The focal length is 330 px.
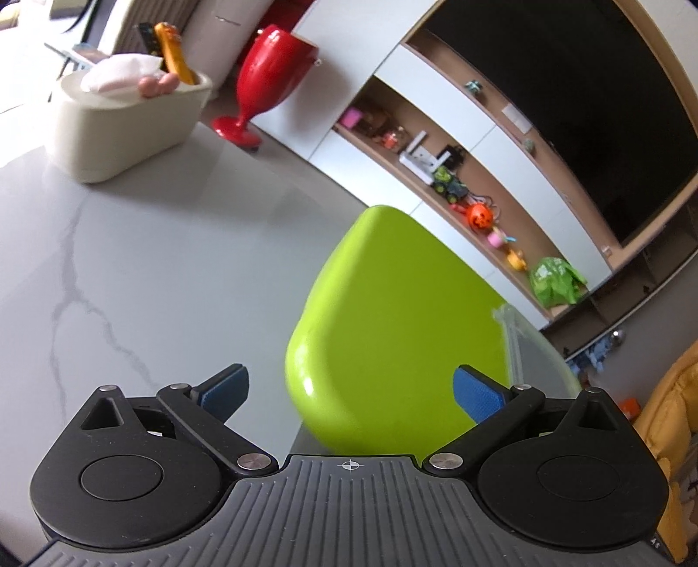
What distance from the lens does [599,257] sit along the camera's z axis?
4.860ft

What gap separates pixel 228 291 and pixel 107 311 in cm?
12.8

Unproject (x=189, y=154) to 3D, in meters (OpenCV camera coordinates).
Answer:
(-0.232, -0.196, 0.407)

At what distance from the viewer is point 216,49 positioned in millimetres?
1199

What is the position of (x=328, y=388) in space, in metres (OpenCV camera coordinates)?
(-0.009, 0.044, 0.140)

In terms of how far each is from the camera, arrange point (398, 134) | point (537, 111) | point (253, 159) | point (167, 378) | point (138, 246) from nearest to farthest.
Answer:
point (167, 378) → point (138, 246) → point (253, 159) → point (537, 111) → point (398, 134)

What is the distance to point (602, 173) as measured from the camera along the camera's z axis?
1.290 meters

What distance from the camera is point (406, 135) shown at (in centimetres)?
163.4

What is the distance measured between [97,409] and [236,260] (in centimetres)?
29.5

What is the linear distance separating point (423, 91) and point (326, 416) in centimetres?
151.9

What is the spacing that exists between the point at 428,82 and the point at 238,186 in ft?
4.051

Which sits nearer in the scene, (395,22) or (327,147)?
(395,22)

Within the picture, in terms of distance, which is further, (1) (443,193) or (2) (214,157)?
(1) (443,193)

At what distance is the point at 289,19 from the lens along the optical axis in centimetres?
125.9

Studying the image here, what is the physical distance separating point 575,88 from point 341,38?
1.167 metres

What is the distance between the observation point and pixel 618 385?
90.98 inches

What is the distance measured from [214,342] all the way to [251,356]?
1.46 inches

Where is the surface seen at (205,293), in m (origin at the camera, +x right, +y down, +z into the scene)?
(-0.141, 0.005, 0.299)

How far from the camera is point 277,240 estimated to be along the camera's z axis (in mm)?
414

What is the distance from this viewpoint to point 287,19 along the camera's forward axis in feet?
4.137

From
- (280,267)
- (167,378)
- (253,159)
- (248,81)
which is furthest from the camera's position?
(248,81)

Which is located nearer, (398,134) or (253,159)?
(253,159)

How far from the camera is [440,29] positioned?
1.133 metres
